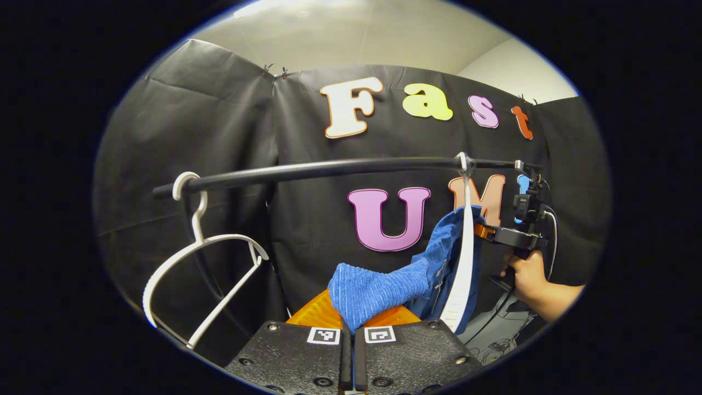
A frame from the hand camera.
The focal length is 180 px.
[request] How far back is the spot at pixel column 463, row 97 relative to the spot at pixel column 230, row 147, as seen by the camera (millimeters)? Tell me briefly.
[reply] Around 176mm deeper.
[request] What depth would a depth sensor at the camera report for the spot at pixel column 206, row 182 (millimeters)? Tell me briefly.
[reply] 136mm from the camera.
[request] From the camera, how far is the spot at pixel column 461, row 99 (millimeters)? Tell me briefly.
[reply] Approximately 614mm.
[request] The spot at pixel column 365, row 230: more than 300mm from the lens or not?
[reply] Yes
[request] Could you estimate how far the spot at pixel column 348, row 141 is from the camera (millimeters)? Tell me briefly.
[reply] 665mm or so.
